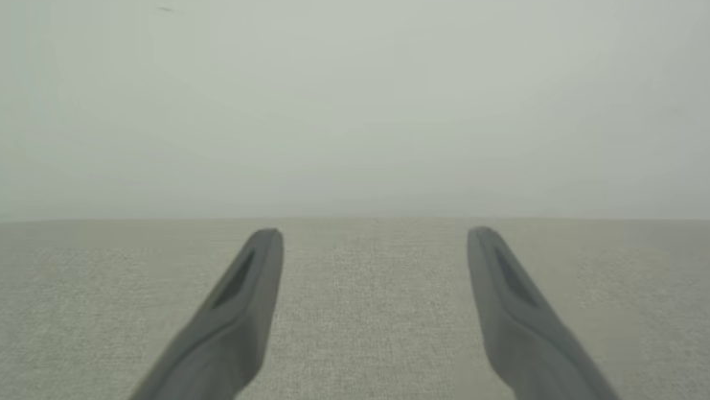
closest to cam between point (173, 99) and point (490, 273)?
Answer:
That's point (490, 273).
closest to cam between point (515, 191) and point (703, 316)?
Answer:
That's point (703, 316).
closest to cam between point (584, 58) and point (416, 226)?
Answer:
That's point (416, 226).
Distance of point (490, 273) relative to point (173, 99) (millimetres)?
Answer:
Roughly 561 mm in a straight line.
Let me check the distance from point (703, 316) to point (515, 191). Measure in millimetres.
Answer:
362 mm or so.
How far from the camera would you say point (614, 262) is (millimetres)?
Answer:
The camera is 373 mm from point (614, 262).
